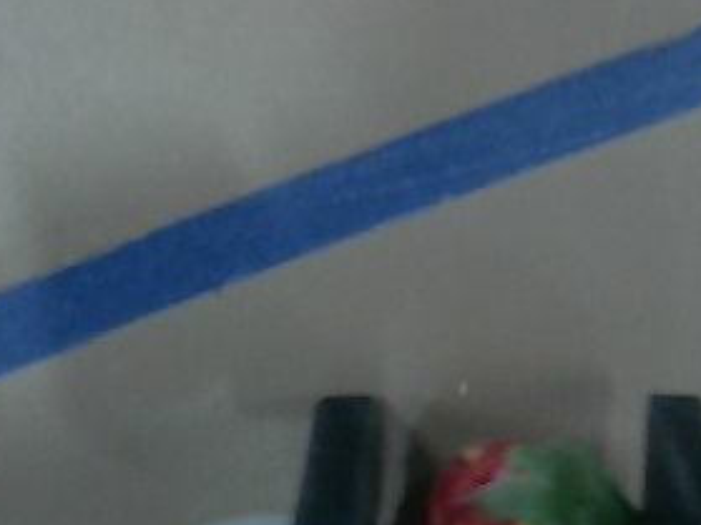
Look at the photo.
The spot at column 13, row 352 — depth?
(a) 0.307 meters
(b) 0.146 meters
b
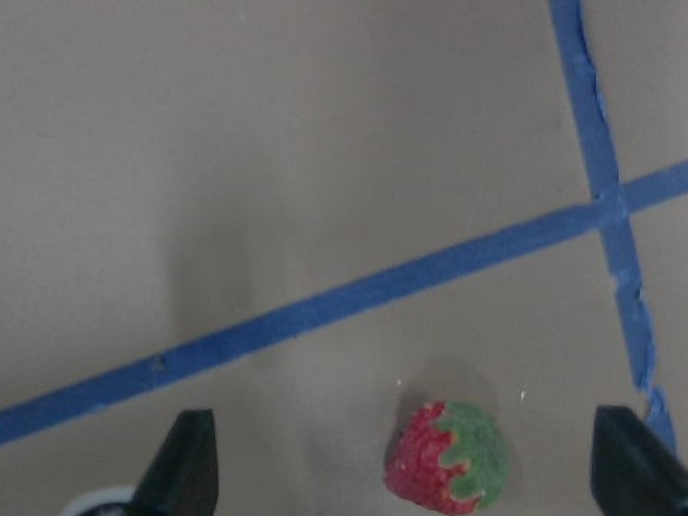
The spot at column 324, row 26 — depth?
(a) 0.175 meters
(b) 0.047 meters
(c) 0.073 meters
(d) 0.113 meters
a
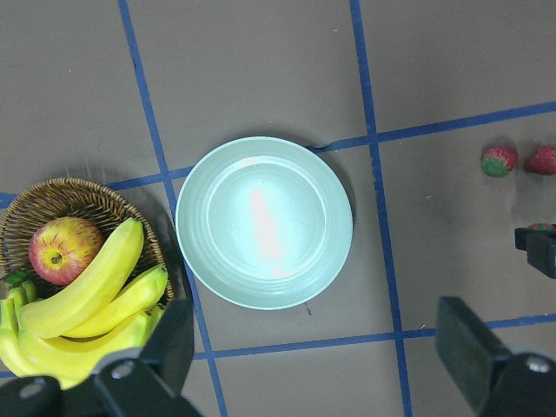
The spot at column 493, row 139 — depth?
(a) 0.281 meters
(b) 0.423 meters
b
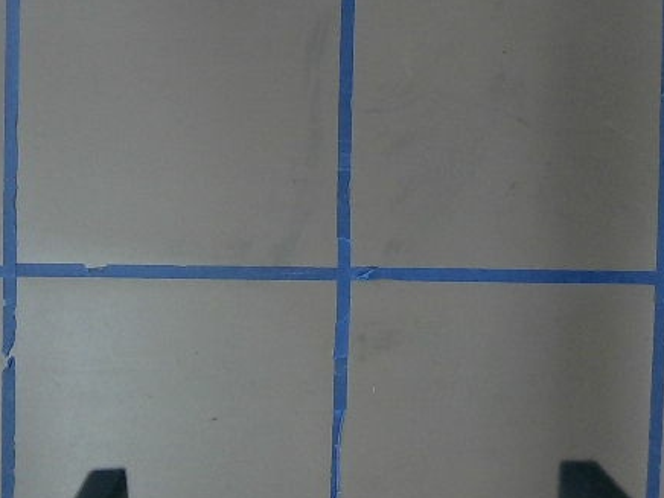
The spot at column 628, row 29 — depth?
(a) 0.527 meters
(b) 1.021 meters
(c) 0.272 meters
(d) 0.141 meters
a
